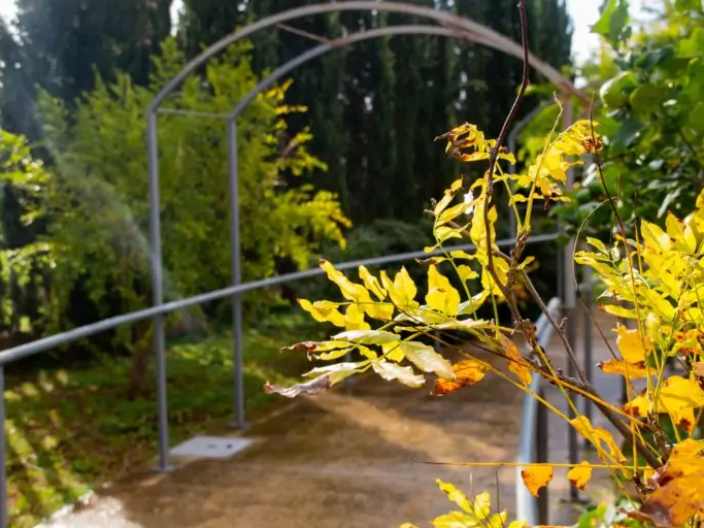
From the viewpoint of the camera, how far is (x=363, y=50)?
29.2 feet

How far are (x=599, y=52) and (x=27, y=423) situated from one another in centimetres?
404

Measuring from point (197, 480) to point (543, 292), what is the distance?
4.91m

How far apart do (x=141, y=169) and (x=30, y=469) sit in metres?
2.12

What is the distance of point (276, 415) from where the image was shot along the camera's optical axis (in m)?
5.06

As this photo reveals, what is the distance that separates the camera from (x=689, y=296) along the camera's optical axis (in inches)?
29.5

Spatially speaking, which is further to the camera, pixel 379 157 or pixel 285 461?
pixel 379 157

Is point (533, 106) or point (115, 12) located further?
point (533, 106)

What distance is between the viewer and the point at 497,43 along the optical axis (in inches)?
160

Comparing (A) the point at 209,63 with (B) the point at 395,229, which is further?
(B) the point at 395,229

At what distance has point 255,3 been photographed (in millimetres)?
8408

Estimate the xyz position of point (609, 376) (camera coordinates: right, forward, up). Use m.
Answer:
(1.54, 5.59, -0.67)

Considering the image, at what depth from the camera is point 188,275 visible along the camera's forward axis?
5.89 metres

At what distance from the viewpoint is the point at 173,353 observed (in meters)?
7.50

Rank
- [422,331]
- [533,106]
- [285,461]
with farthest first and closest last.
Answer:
[533,106], [285,461], [422,331]

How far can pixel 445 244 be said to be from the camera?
26.4 ft

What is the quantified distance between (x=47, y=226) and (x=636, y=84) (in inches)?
209

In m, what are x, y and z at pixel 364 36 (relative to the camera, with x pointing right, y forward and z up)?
(0.06, 4.63, 1.12)

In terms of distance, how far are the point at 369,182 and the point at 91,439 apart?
15.2 feet

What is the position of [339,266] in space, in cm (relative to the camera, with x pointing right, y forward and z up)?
(-5, 405, -1)

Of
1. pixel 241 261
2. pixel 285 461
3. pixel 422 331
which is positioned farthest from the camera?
pixel 241 261

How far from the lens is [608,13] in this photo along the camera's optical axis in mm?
1495

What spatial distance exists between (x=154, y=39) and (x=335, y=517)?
18.2ft
